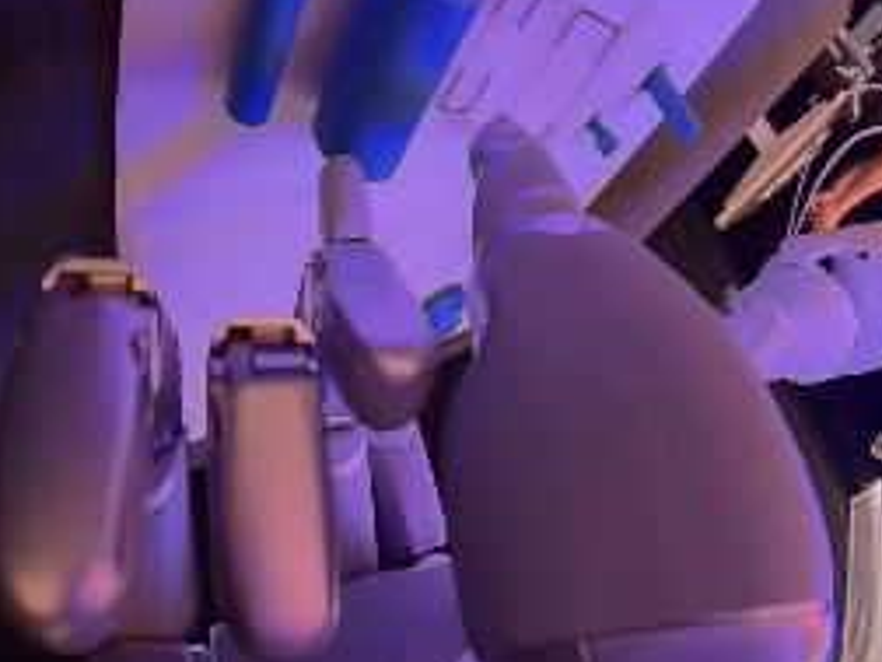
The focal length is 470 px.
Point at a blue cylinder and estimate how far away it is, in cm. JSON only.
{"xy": [418, 1], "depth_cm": 10.8}
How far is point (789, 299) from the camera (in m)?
0.36
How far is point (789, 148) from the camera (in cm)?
137.8
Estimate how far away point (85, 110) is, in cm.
10.4
